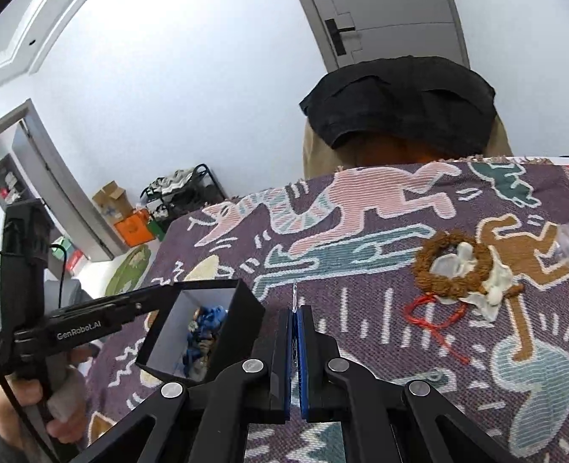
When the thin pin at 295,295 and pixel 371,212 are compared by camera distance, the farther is pixel 371,212.
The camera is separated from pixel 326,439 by 158 mm.
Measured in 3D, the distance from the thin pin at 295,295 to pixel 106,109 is 2260 mm.
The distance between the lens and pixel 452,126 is 443 mm.
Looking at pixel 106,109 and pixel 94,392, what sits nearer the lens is pixel 94,392.
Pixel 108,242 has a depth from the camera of 2395 mm.
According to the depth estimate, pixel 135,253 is 2327 mm from the camera.
